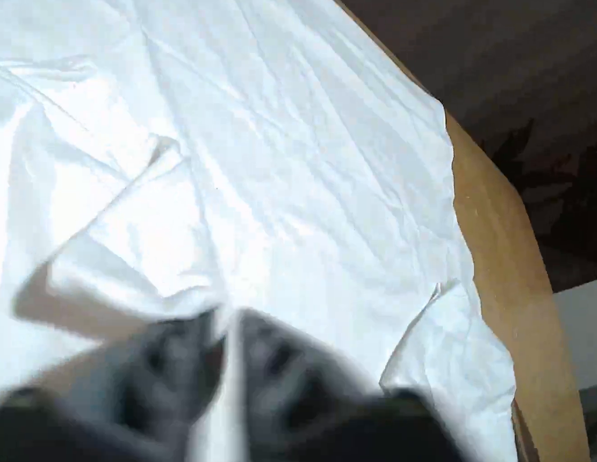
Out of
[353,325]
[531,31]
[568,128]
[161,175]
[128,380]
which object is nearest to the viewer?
[128,380]

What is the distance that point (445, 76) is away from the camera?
1.232m

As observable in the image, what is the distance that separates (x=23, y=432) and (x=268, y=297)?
14.1cm

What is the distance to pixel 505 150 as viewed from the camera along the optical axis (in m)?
1.370

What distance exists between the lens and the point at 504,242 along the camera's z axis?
0.600 metres

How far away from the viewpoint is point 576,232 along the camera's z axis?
4.215ft

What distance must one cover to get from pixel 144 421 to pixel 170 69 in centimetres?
17.8

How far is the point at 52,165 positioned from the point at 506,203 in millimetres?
697

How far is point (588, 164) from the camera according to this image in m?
1.236

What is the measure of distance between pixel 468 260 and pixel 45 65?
1.282ft

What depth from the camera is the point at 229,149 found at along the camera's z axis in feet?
0.729

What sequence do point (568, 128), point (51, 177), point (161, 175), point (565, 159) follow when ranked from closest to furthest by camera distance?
point (51, 177), point (161, 175), point (565, 159), point (568, 128)

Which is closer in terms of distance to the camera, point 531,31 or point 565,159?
point 531,31

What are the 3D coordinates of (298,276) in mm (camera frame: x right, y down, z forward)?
(1, 24, 229)

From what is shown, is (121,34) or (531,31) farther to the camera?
(531,31)

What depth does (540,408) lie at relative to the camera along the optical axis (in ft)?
1.581

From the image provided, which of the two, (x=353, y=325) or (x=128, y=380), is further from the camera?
(x=353, y=325)

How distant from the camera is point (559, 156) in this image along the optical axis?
1.542 m

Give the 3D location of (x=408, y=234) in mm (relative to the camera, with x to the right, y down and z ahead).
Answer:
(88, 3, 357)

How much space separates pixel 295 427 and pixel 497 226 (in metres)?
0.592

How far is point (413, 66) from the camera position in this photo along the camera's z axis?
1196 millimetres

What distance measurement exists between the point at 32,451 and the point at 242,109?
0.208 metres

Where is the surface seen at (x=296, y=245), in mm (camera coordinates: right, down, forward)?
(0, 9, 238)
